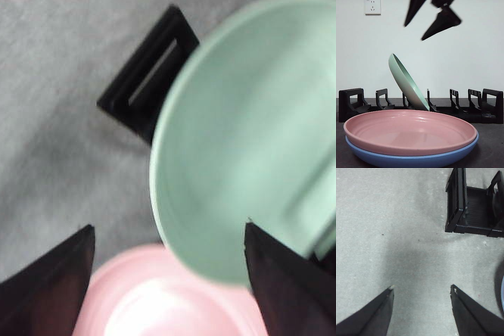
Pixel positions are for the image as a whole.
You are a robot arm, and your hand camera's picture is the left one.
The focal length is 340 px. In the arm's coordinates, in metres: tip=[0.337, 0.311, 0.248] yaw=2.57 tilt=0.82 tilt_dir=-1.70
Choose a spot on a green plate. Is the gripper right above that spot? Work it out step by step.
Green plate: at (275, 124)
Spot straight below the gripper: (265, 261)
Gap right in the picture ≈ 0.030 m
Gap up in the picture ≈ 0.090 m
Picture right, in the arm's axes = (cos(yaw), sin(yaw)) = (cos(2.57), sin(2.57)) = (-0.841, 0.541)
Picture up, in the arm's axes = (-sin(yaw), cos(yaw)) = (-0.541, -0.841)
Move = gap right × picture right + gap up × picture up = 0.030 × (-0.841, 0.541) + 0.090 × (-0.541, -0.841) = (-0.074, -0.059) m
New position = tip + move = (0.337, 0.311) + (-0.074, -0.059) = (0.263, 0.252) m
Distance to move = √((-0.074)² + (-0.059)²) = 0.095 m
Lined up (within 0.02 m)? 0.095 ≥ 0.02, so no
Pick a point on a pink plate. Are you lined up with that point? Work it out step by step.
Pink plate: at (162, 299)
Spot straight below the gripper: (265, 261)
Gap right in the picture ≈ -0.098 m
Gap up in the picture ≈ -0.034 m
Picture right, in the arm's axes = (cos(yaw), sin(yaw)) = (cos(2.57), sin(2.57)) = (-0.841, 0.541)
Picture up, in the arm's axes = (-sin(yaw), cos(yaw)) = (-0.541, -0.841)
Move = gap right × picture right + gap up × picture up = -0.098 × (-0.841, 0.541) + (-0.034) × (-0.541, -0.841) = (0.101, -0.024) m
New position = tip + move = (0.337, 0.311) + (0.101, -0.024) = (0.438, 0.287) m
Distance to move = √(0.101² + (-0.024)²) = 0.104 m
Lined up (within 0.02 m)? 0.104 ≥ 0.02, so no
